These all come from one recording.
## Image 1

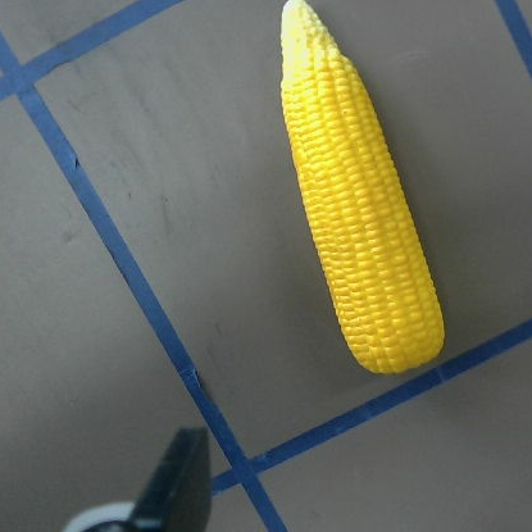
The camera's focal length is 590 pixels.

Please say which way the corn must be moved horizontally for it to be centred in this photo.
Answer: Left.
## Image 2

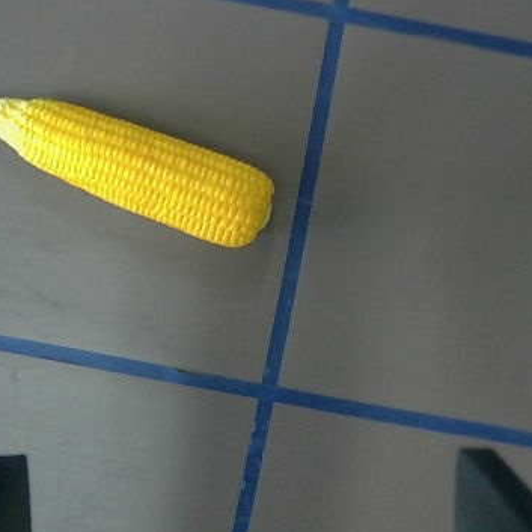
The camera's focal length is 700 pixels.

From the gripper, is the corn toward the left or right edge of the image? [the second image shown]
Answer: Left.
